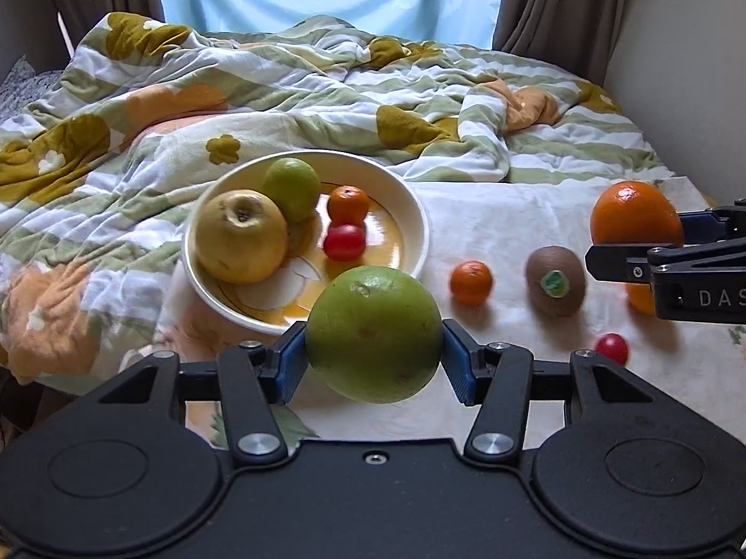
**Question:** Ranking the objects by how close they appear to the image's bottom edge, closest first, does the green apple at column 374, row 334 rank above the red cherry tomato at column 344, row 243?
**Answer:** Yes.

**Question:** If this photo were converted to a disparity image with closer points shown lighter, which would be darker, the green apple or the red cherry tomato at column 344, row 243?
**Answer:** The red cherry tomato.

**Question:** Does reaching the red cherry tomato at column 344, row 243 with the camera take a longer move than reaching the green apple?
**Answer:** Yes.

